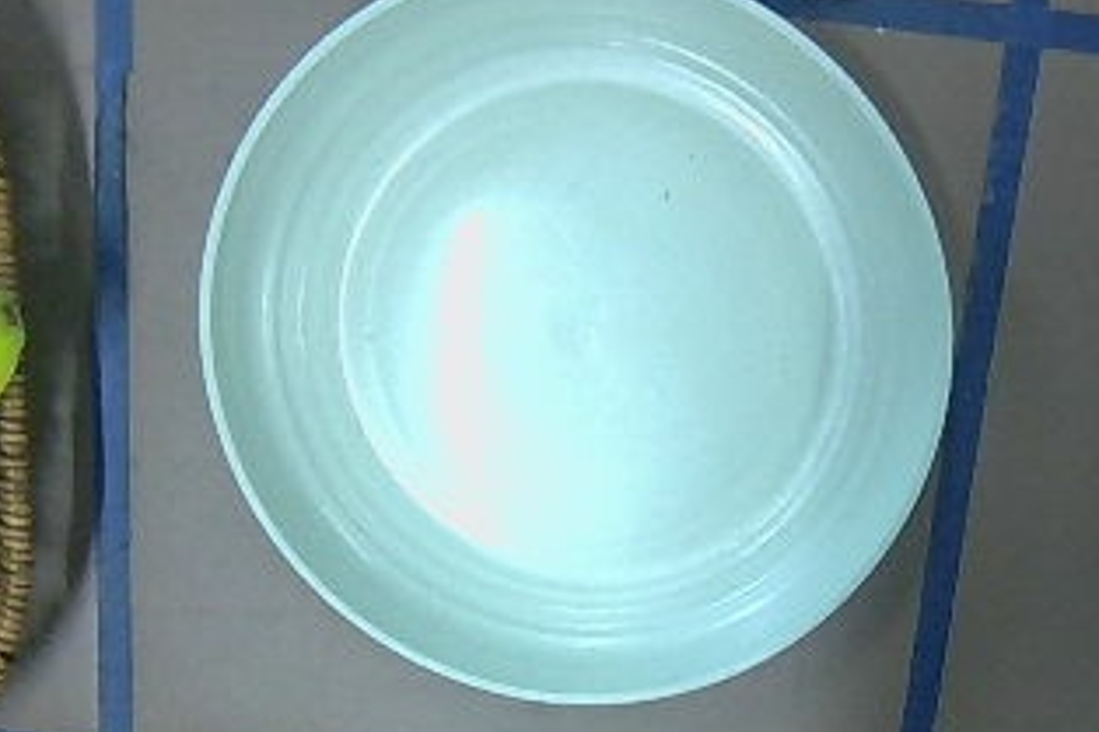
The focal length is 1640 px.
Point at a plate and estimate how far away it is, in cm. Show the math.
Position in the image: (579, 285)
Opposite edges: (201, 327), (950, 327)
Apparent size = 950 - 201 = 749 px
Actual size ≈ 19.6 cm
Distance = focal length * actual size / apparent size = 1640 * 19.6 / 749 = 42.9 cm
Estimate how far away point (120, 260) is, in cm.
44.5
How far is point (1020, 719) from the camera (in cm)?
49.0
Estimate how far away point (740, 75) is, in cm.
42.0
